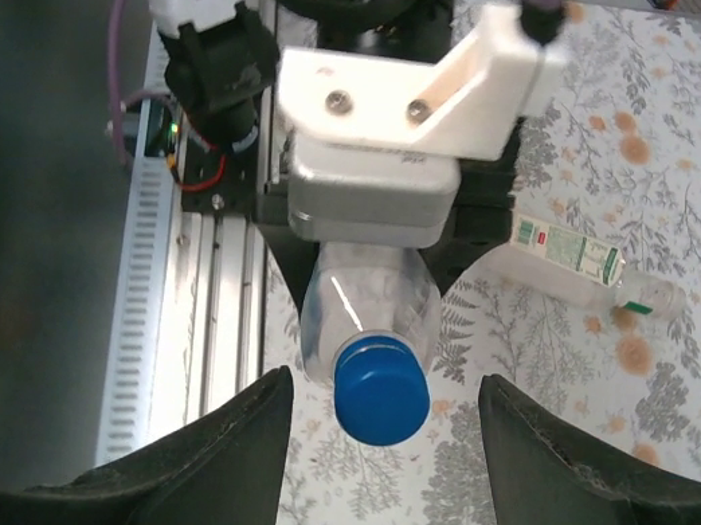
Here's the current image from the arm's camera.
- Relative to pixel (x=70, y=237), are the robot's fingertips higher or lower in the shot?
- In the shot, the robot's fingertips appear lower than pixel (x=70, y=237).
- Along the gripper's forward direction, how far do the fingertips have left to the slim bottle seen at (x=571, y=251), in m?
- Still 0.294 m.
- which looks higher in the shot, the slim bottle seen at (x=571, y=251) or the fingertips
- In the shot, the slim bottle seen at (x=571, y=251) appears higher than the fingertips.
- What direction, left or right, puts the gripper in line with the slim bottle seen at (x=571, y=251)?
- The slim bottle seen at (x=571, y=251)? right.
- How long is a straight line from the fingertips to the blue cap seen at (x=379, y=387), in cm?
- I'd put it at 1.3 cm.
